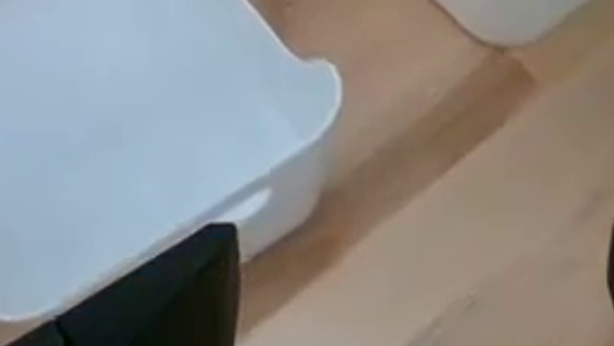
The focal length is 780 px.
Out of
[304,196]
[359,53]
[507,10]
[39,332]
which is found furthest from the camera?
[359,53]

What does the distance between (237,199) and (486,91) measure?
0.147 metres

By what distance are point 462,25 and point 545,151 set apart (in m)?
0.074

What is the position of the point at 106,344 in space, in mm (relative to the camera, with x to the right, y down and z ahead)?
(-18, 15, 72)

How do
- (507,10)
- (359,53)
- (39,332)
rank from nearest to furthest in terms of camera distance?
(39,332) → (507,10) → (359,53)

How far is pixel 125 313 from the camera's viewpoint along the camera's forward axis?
0.257 feet

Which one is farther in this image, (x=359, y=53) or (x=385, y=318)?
(x=359, y=53)

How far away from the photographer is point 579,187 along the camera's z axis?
0.327 meters

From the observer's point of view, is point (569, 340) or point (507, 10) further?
point (507, 10)

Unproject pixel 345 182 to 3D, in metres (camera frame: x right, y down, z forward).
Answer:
(0.017, 0.004, 0.332)

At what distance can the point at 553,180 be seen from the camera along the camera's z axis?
328 millimetres

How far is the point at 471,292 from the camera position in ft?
1.017

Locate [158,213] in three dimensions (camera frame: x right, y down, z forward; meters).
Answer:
(-0.061, 0.016, 0.329)

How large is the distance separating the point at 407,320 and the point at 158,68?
0.525 ft

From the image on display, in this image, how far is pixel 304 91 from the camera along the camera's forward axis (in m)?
0.294

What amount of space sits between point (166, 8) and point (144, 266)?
0.973 ft

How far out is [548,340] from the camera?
301 mm

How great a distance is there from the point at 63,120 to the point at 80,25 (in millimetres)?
51

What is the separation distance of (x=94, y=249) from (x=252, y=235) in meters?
0.073

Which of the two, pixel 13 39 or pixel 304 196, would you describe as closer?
pixel 304 196

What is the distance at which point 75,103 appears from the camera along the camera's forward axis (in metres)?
0.353

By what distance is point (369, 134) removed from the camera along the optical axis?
13.43 inches

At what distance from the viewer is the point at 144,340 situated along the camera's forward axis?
7.4 centimetres
